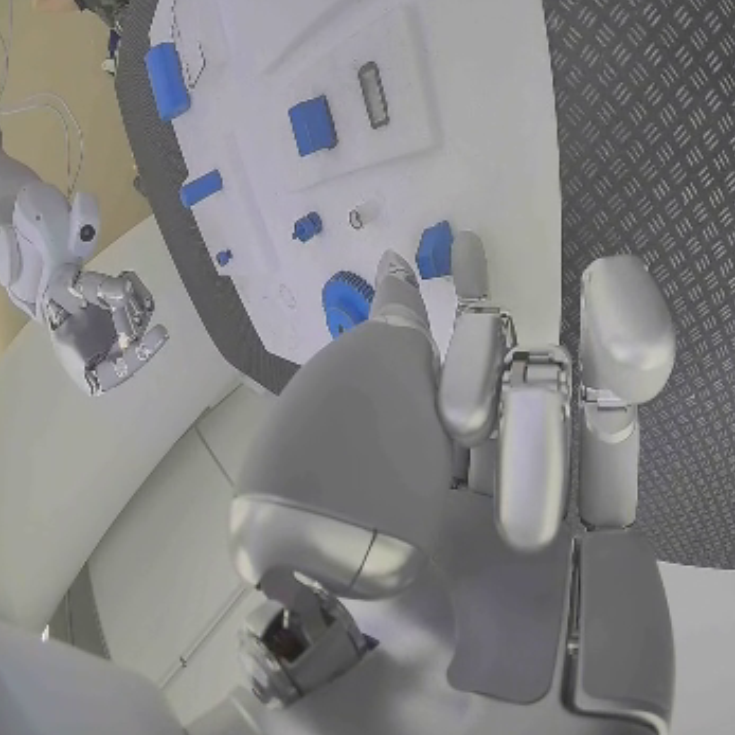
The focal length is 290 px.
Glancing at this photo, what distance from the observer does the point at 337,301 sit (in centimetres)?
20.6

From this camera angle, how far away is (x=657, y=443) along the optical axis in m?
0.121

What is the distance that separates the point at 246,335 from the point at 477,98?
417mm

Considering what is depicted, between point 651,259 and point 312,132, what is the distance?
173 mm

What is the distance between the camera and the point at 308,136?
126 millimetres

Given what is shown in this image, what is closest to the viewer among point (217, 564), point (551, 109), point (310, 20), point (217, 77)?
point (551, 109)

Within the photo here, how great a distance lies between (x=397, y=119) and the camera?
112 millimetres

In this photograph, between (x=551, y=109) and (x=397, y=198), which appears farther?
(x=397, y=198)

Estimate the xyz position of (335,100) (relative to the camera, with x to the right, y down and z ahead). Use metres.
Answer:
(-0.021, -0.109, 0.123)

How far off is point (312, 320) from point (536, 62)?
0.241 m

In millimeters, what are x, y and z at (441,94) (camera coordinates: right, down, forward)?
(29, -96, 100)

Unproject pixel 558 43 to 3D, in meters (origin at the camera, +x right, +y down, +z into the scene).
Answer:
(0.068, -0.098, 0.063)

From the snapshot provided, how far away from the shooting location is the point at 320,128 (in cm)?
12.8

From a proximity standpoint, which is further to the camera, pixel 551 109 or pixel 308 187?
pixel 308 187

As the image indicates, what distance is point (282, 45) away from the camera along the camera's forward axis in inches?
4.83

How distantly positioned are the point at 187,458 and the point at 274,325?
1527mm

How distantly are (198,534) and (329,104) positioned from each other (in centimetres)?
151.9

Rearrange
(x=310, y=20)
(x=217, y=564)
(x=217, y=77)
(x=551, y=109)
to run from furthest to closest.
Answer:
(x=217, y=564), (x=217, y=77), (x=310, y=20), (x=551, y=109)

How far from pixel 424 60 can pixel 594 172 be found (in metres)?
0.084

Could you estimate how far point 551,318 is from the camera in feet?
0.428

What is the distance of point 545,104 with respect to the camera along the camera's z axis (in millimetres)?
79

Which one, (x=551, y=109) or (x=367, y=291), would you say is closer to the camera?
(x=551, y=109)

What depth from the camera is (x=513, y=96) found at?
0.276 ft
